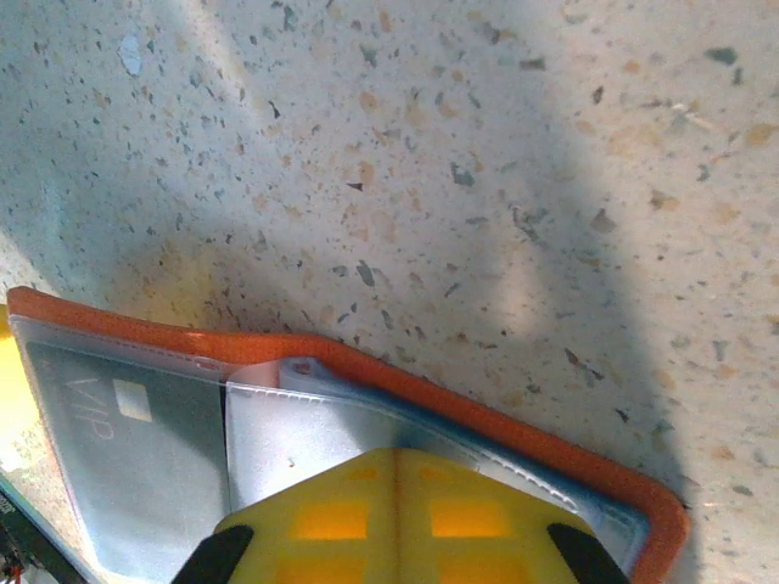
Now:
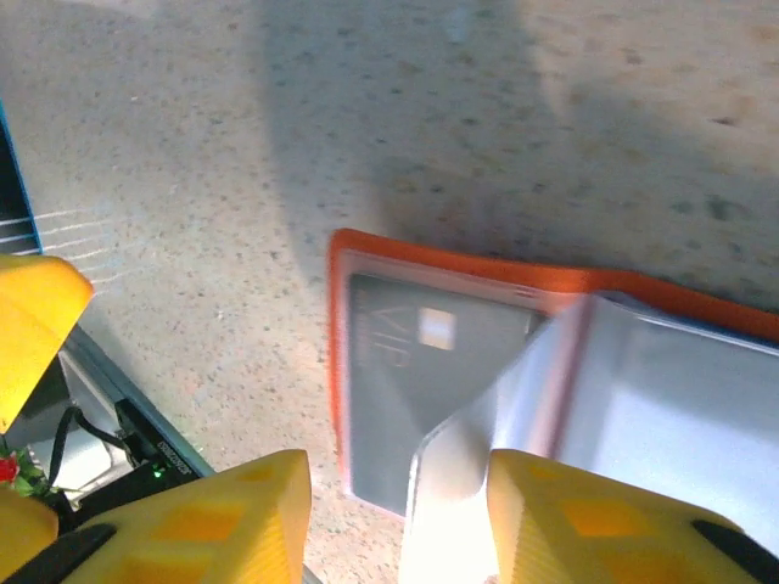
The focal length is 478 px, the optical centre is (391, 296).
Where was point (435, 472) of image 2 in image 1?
moved
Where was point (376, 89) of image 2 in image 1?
[77, 116]
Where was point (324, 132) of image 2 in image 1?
[44, 159]
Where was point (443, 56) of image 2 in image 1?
[124, 85]
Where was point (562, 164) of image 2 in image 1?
[244, 217]
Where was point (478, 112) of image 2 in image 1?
[166, 152]
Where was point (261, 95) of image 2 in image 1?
out of view
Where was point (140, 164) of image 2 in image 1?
out of view
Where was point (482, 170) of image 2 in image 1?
[182, 217]
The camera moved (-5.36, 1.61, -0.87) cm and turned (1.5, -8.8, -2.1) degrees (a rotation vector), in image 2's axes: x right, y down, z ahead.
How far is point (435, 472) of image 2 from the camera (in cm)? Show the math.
Same point in image 1: it moved, so can't triangulate
Depth by eye: about 8.7 cm
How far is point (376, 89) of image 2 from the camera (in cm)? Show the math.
Same point in image 1: (77, 116)
Lens distortion: small
Without the rotation = (77, 116) rotated by (-1.5, 8.8, 2.1) degrees = (181, 135)
Parallax in x = 181 - 376 = -195 px
Pixels from centre = 181 - 391 = -210 px
Depth = (focal length * move right - pixels from centre * move ahead) / parallax = (478 * (-5.36) - (-210) * (-0.87)) / (-195) = (-2562.08 - 182.7) / (-195) = -2744.78 / (-195) = 14.1 cm
